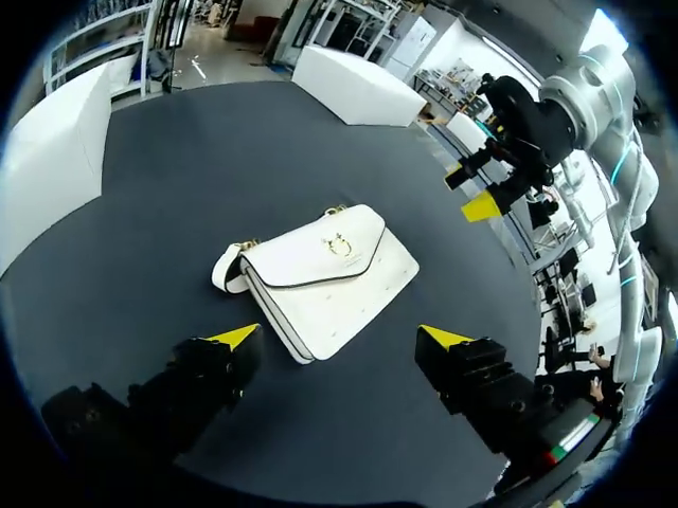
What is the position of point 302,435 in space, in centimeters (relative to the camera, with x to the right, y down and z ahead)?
(-4.1, 20.6, 18.6)

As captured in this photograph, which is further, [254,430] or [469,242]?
[469,242]

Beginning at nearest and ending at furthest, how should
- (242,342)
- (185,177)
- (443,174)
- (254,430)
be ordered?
(242,342), (254,430), (185,177), (443,174)

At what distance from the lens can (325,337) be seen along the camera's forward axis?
0.198 metres

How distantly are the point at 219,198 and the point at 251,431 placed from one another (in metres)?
0.302

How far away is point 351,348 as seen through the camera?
0.873 feet

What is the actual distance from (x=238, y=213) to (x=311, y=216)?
11.1 centimetres

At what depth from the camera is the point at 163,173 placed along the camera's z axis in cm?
25.5

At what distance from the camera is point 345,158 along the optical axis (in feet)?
1.504

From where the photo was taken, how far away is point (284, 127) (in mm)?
428

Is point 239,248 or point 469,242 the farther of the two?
point 469,242

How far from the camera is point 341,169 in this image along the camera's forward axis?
43.1 cm

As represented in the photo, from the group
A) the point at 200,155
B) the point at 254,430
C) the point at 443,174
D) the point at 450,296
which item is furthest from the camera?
the point at 443,174

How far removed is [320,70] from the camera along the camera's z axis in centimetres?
50.4

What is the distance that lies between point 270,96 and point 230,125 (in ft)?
0.668

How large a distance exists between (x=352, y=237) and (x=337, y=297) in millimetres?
81

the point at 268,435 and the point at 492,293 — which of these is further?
the point at 492,293

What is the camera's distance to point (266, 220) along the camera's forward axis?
30.1cm

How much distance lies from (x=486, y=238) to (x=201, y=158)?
78.2 cm

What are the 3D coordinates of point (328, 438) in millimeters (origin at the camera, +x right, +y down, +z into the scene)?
(-11, 219, 195)

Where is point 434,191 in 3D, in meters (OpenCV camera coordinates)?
(0.271, -0.172, 0.576)

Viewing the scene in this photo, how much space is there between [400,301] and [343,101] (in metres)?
0.529

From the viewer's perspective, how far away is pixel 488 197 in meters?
0.185
